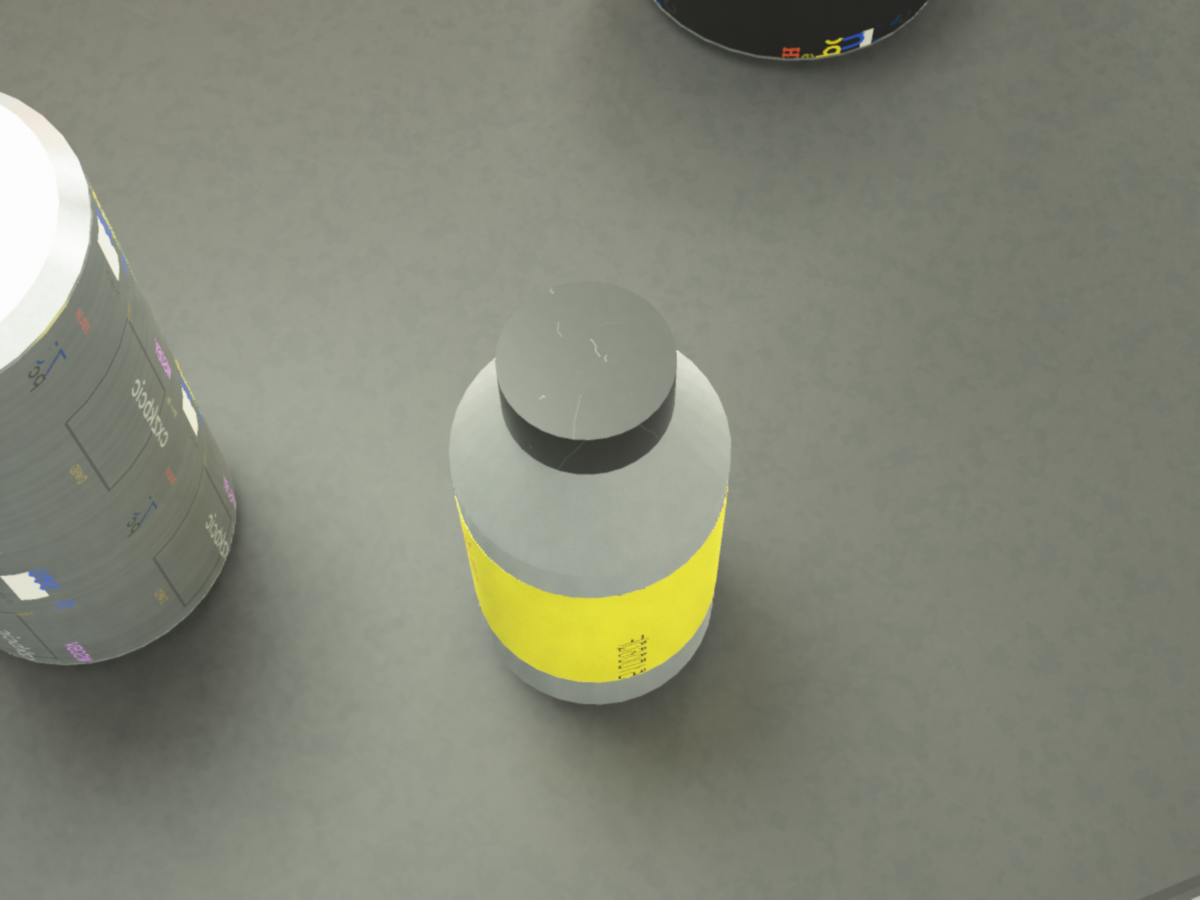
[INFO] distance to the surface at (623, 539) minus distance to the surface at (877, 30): -13.7 cm
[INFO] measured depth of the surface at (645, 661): 34.0 cm
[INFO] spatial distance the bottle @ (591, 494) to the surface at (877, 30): 19.6 cm
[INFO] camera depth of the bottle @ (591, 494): 28.4 cm
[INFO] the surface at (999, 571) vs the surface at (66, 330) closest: the surface at (66, 330)
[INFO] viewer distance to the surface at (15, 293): 26.3 cm
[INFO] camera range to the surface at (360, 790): 35.1 cm
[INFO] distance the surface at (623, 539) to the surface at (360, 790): 9.9 cm
